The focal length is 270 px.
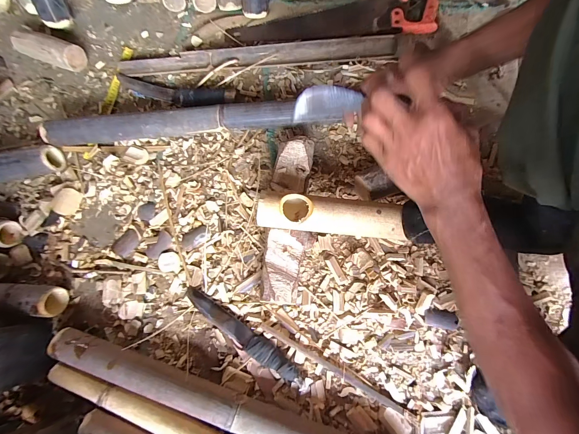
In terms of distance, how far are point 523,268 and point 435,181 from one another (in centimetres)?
42.2

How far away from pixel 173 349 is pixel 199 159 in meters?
0.394

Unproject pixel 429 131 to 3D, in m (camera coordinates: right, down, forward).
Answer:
(0.137, -0.084, 0.268)

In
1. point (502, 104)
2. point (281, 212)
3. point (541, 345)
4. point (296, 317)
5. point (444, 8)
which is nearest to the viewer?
point (541, 345)

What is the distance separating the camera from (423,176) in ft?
0.949

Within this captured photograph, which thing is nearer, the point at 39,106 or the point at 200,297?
the point at 200,297

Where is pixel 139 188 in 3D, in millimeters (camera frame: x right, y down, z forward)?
(-327, -63, 598)

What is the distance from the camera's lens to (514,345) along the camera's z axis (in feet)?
0.784

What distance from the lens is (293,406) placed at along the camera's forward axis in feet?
1.601

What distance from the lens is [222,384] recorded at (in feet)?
1.626

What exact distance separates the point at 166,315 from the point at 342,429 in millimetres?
384

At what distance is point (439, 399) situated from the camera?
0.491 metres

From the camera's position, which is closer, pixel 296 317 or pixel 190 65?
pixel 296 317

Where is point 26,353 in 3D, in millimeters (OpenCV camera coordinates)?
(-457, 238, 476)

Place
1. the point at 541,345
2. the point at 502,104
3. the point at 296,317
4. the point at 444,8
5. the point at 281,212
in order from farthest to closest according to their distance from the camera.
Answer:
1. the point at 444,8
2. the point at 502,104
3. the point at 296,317
4. the point at 281,212
5. the point at 541,345

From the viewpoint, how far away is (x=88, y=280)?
56.1cm

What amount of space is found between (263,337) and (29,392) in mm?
459

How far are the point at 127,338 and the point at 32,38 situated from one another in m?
0.694

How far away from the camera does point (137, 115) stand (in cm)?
56.8

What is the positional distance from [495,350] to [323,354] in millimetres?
319

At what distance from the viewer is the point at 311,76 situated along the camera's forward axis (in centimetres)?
63.9

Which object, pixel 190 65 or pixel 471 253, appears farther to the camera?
pixel 190 65

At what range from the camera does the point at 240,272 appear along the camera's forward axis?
0.553 meters
